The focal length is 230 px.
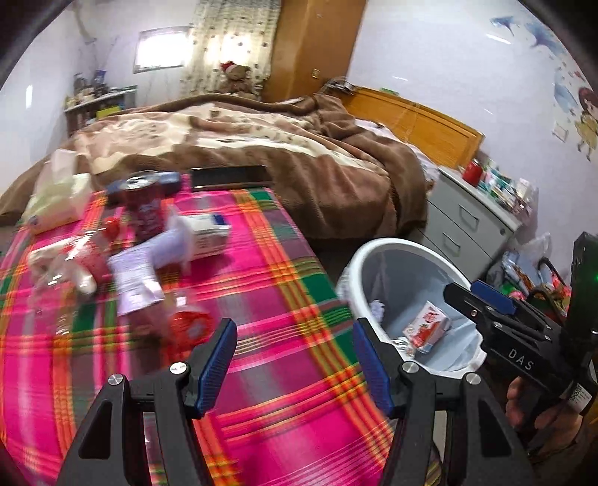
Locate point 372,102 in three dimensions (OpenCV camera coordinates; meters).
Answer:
(0.559, -1.181, 1.327)

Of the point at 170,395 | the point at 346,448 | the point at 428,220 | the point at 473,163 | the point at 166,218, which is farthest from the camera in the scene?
the point at 428,220

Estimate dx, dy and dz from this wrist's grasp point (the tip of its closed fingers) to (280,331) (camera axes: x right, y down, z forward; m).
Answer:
(-0.015, 0.029, 0.077)

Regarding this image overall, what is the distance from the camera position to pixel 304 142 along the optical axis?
72.4 centimetres

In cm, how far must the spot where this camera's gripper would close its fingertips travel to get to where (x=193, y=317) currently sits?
8.8

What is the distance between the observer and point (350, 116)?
1.16 metres

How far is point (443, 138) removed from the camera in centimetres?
93.8

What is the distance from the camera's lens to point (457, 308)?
0.477ft

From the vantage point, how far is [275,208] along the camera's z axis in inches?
13.88

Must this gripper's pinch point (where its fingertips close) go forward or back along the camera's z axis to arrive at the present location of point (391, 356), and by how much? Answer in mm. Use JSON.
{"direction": "back", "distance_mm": 49}

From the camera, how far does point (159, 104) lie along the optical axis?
3.371 feet

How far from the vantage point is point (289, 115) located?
1287 mm

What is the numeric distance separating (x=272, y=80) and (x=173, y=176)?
219.2cm

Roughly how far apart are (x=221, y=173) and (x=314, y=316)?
0.32 meters

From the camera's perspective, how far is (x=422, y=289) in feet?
1.21

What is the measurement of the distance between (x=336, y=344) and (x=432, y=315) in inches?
8.19

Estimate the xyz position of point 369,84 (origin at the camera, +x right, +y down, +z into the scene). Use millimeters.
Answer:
(590, -1437, 1372)

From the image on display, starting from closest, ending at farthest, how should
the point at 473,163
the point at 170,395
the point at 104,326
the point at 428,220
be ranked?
the point at 170,395, the point at 104,326, the point at 473,163, the point at 428,220

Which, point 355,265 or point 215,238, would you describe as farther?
point 355,265

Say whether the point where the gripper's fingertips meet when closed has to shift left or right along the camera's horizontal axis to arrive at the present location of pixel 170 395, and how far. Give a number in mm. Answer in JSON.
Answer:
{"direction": "left", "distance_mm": 40}

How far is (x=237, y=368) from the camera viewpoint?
0.17 m

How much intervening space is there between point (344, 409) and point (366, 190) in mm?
705

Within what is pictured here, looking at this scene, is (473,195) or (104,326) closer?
(104,326)

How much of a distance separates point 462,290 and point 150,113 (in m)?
1.60

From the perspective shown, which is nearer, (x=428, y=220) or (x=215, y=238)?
(x=215, y=238)

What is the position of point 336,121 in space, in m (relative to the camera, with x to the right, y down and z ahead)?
(0.217, -0.773, 1.076)

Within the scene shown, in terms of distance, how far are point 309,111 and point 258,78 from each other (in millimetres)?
1175
